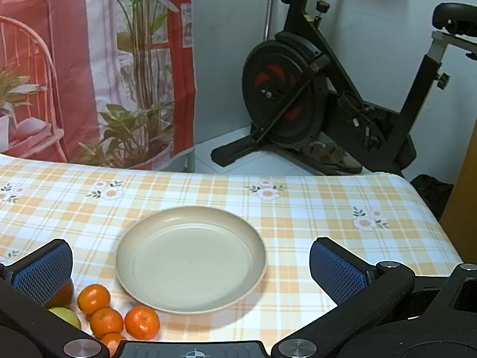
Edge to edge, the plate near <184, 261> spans twenty centimetres.
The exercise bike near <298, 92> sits one hundred forty-one centimetres from the camera.
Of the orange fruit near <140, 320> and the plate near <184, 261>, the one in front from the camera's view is the orange fruit.
